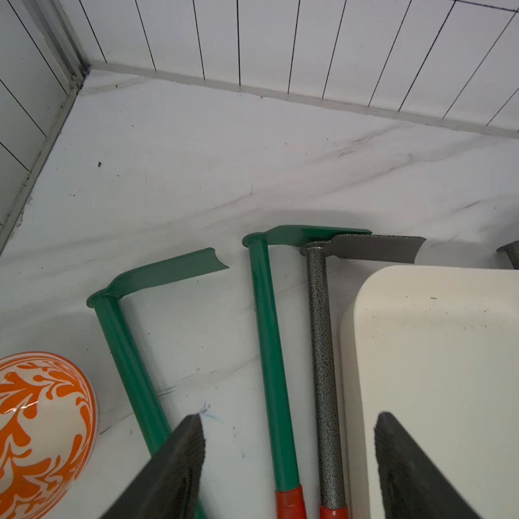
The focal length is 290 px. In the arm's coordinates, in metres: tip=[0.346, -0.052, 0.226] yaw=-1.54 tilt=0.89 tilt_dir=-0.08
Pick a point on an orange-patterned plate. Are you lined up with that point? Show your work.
Orange-patterned plate: pixel (10, 442)
Spot straight below the gripper: (248, 407)
Gap right in the image ≈ -0.197 m
Gap up in the image ≈ -0.023 m
Image right, in the arm's axes = (cos(yaw), sin(yaw)) = (cos(-1.54), sin(-1.54)) = (0.031, -1.000)
Image up, in the arm's axes = (-sin(yaw), cos(yaw)) = (1.000, 0.031)
Move = gap right × image right + gap up × image up = -0.197 × (0.031, -1.000) + (-0.023) × (1.000, 0.031) = (-0.029, 0.196) m
Goal = tip + move = (0.346, -0.052) + (-0.029, 0.196) = (0.317, 0.144) m
Distance to move = √((-0.029)² + 0.196²) = 0.198 m
Lined up (within 0.02 m)? 0.198 ≥ 0.02, so no
